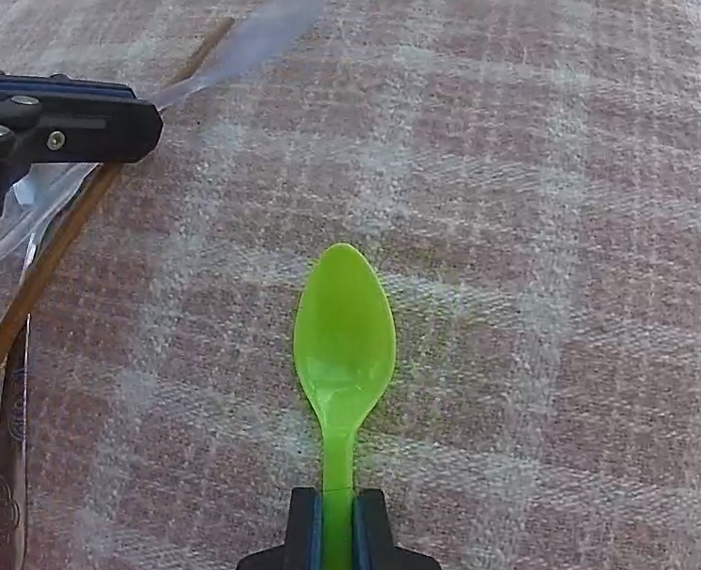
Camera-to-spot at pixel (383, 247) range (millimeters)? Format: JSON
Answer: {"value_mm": 147}
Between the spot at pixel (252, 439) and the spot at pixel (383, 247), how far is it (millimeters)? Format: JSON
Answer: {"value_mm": 58}
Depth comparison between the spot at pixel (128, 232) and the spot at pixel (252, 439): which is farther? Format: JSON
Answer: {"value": "spot at pixel (128, 232)"}
